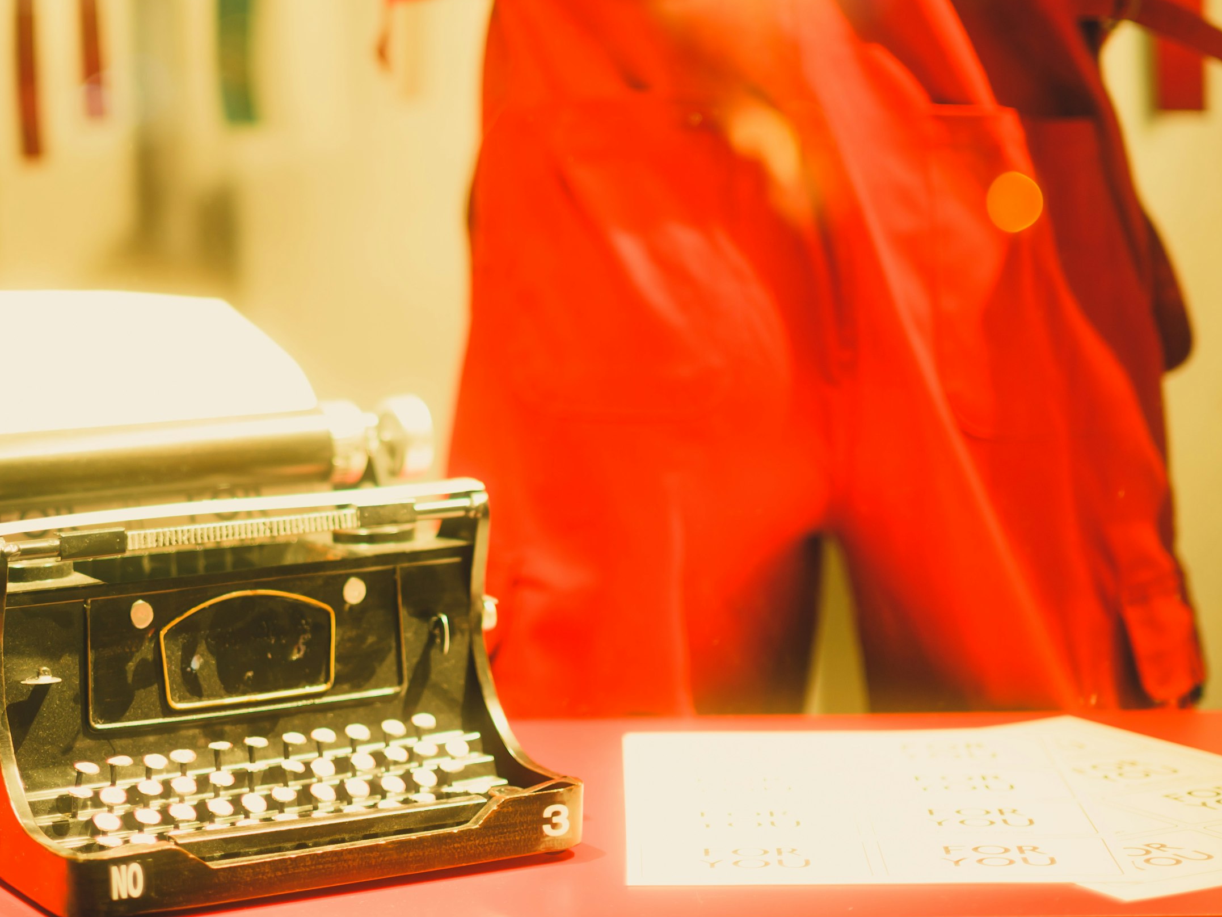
> how long the typewriter keyboard in real life
[metres] Digits only.
0.2
